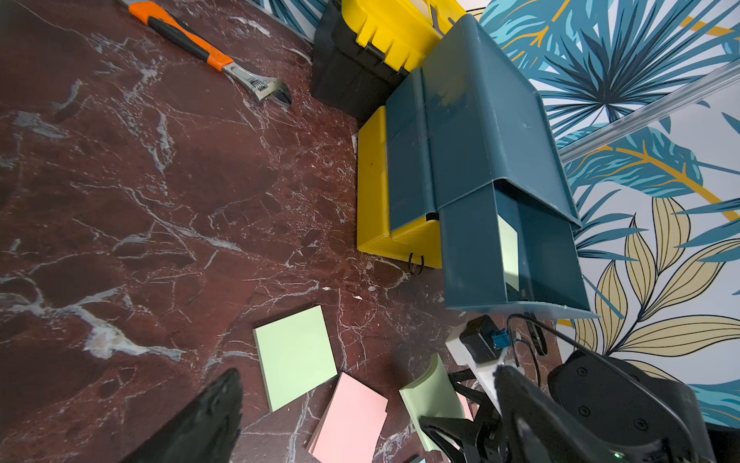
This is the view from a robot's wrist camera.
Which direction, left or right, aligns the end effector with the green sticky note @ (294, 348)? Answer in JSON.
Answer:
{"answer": "left"}
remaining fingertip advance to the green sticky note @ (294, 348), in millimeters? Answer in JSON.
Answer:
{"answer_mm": 138}
